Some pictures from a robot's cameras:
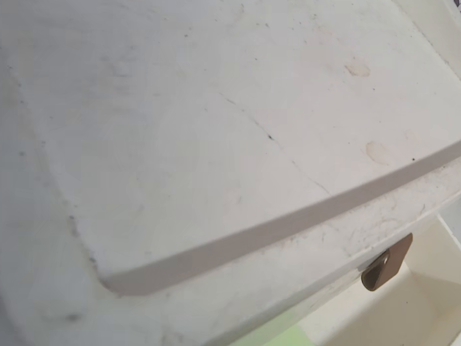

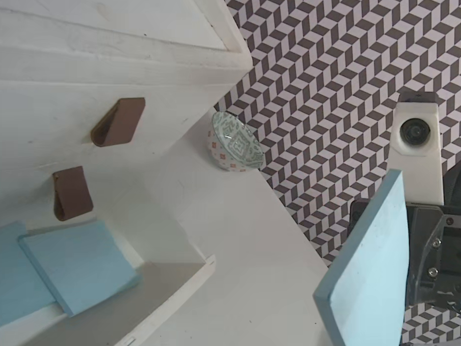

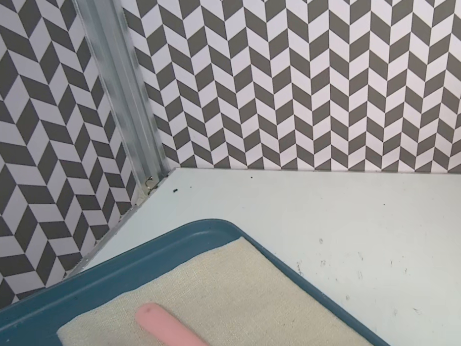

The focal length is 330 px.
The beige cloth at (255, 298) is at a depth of 28 cm.
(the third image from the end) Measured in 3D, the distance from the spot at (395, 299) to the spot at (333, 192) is 20 cm.
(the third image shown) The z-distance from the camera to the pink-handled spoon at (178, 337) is 26 cm.
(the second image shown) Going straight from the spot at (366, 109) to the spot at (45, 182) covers 58 cm.
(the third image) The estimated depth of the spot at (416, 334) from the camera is 22 cm.
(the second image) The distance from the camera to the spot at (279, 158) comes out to 80 cm.
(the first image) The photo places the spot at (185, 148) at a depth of 13 cm.
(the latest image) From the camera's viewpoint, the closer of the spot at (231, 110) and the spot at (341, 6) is the spot at (341, 6).
